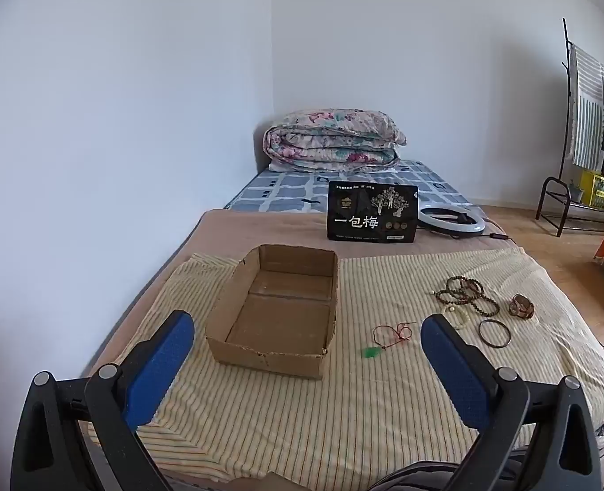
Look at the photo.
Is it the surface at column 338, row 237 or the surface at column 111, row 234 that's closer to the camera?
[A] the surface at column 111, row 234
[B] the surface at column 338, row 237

A

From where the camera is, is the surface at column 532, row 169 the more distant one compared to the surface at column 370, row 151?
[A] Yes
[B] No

A

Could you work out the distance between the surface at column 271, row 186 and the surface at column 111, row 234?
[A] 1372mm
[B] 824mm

B

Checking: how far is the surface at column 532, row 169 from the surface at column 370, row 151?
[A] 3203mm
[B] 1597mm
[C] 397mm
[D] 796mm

B

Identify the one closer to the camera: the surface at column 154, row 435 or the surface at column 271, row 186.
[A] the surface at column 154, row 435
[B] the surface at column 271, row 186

A

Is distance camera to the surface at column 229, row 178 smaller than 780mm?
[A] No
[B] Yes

A

